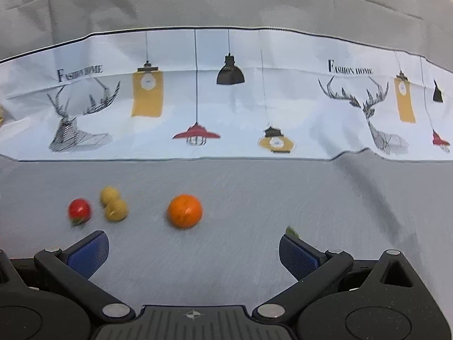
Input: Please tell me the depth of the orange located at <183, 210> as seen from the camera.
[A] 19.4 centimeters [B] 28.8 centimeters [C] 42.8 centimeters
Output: [B] 28.8 centimeters
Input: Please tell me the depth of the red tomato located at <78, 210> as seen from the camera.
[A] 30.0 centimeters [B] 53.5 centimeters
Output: [A] 30.0 centimeters
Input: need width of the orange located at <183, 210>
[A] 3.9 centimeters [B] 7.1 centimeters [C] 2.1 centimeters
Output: [A] 3.9 centimeters
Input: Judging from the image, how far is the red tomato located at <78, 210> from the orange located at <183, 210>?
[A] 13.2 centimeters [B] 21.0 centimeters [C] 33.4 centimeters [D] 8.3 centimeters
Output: [A] 13.2 centimeters
